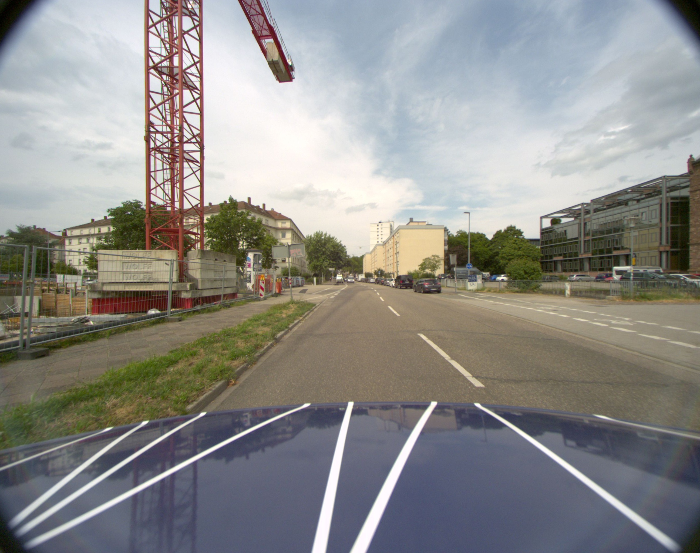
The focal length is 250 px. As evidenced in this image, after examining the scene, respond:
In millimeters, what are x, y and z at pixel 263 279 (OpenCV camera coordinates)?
(-6778, -1, 19084)

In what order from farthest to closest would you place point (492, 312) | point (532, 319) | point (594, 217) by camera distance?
1. point (594, 217)
2. point (492, 312)
3. point (532, 319)

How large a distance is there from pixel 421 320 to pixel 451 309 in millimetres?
3914

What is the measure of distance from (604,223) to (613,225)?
1.90 metres

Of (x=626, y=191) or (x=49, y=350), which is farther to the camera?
(x=626, y=191)

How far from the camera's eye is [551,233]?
61.5m

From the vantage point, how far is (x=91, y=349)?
5.39 m

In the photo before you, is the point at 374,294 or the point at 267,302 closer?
the point at 267,302

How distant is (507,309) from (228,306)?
13070 mm

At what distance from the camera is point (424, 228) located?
225 ft

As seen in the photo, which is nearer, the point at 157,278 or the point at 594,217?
the point at 157,278

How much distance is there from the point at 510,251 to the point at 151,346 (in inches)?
2830

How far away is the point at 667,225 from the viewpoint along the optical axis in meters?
38.8

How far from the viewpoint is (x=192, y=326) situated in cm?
784

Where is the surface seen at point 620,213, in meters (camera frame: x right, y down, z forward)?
(49.45, -12.07, 45.13)

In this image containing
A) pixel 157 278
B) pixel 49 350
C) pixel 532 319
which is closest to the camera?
pixel 49 350

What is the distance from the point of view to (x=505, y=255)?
62.1m

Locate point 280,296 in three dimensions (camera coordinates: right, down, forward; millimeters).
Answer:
(-5600, 1365, 19476)

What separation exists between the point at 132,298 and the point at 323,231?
125ft

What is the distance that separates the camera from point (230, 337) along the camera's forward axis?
6.26 meters

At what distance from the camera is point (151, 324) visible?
7238 millimetres

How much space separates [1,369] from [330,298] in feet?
49.2

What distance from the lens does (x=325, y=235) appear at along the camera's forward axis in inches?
2033
